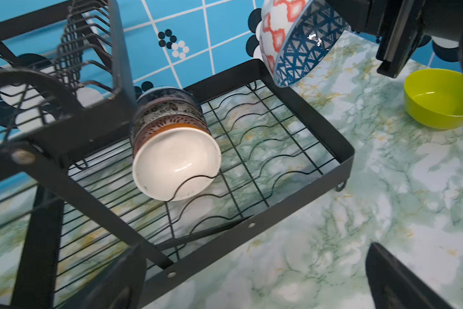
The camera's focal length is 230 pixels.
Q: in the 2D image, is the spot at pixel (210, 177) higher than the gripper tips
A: Yes.
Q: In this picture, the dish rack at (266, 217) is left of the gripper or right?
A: Right.
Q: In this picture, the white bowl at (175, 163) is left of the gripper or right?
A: Left.
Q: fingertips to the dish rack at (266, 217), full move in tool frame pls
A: Right: 0.7 inches, down: 4.8 inches and forward: 5.2 inches.
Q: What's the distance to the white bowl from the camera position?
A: 14.1 inches.
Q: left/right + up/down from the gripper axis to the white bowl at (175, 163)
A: Left: 4.7 inches and down: 4.8 inches.
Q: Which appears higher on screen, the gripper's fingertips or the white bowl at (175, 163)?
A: The white bowl at (175, 163).
